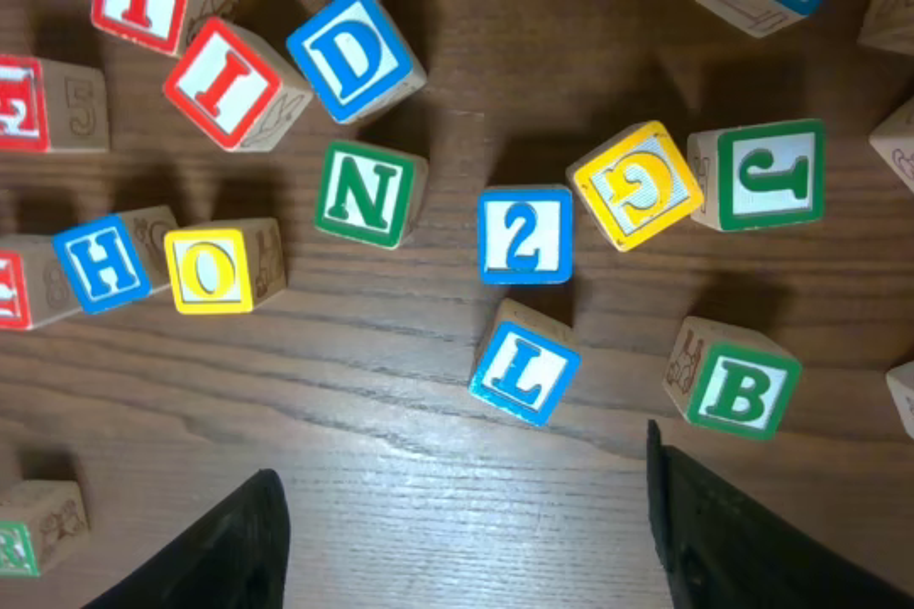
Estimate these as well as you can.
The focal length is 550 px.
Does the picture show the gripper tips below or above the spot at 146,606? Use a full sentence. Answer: The gripper tips appear above the spot at 146,606 in the picture.
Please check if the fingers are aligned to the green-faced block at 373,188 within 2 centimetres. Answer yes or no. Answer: No
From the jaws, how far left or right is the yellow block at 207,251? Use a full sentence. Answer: Centering the tool tip on the yellow block at 207,251 calls for a sideways translation of 8.5 centimetres to the left.
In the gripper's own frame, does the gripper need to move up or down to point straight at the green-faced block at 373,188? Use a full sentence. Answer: To aim directly at the green-faced block at 373,188, the end effector must shift, in its own frame, up.
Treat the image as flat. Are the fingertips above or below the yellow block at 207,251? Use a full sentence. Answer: In the image, the fingertips are below the yellow block at 207,251.
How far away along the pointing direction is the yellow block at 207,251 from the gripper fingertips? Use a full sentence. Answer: The along-axis distance from the fingertips to the yellow block at 207,251 works out to 10.6 centimetres.
